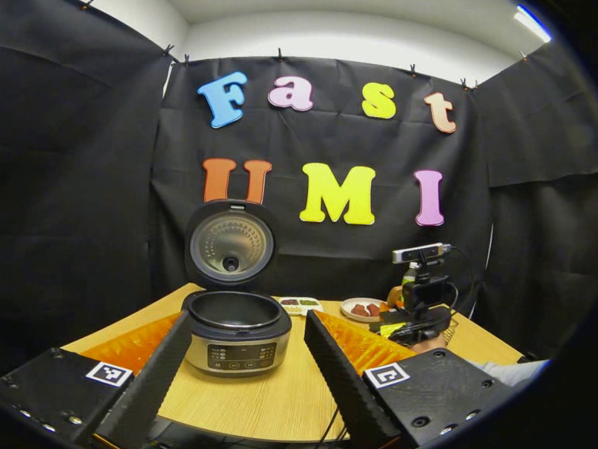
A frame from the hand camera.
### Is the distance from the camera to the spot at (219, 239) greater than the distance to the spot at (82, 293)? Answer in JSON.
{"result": false}

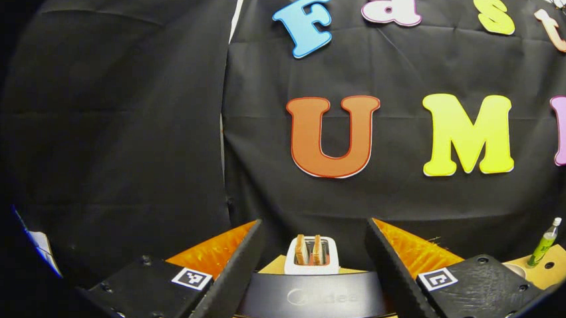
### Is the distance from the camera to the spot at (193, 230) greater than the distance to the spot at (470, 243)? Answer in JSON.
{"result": true}

